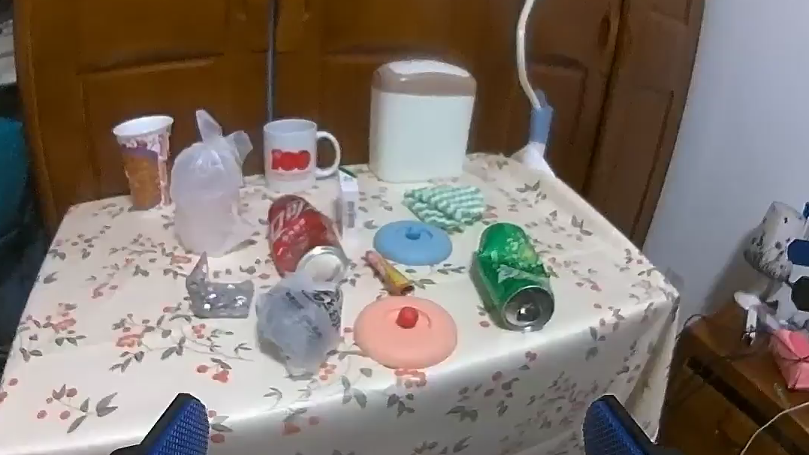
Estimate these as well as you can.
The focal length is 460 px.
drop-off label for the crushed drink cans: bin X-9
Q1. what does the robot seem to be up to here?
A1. clearing up a cluttered table

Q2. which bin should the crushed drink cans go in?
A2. they should go in bin X-9.

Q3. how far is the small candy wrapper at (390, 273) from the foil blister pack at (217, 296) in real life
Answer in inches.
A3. About 7.0in.

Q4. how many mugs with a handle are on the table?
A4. just one

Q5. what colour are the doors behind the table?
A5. the doors are brown.

